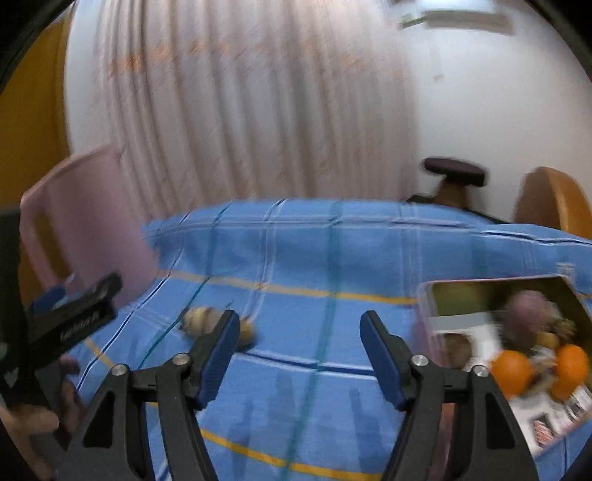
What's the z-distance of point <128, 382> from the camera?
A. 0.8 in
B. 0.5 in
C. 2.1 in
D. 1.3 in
C. 2.1 in
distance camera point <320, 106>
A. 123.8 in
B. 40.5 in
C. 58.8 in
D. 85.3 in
B. 40.5 in
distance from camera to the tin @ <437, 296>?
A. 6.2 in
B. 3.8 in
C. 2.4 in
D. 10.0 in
A. 6.2 in
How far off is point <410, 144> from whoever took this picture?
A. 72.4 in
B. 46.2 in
A. 72.4 in
